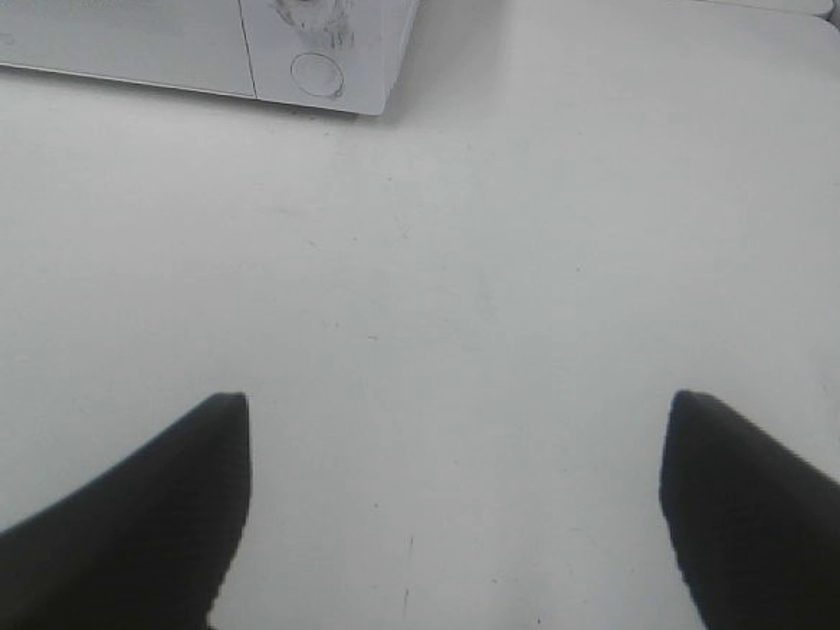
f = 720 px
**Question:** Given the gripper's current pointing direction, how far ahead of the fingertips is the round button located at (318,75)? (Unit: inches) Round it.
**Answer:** 16in

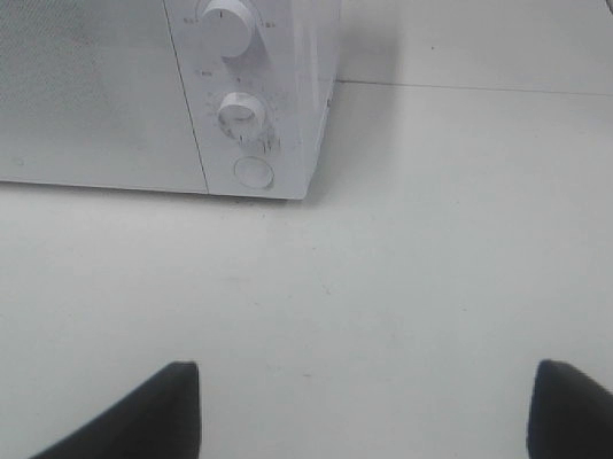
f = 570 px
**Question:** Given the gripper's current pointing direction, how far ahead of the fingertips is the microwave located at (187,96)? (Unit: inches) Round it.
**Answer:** 15in

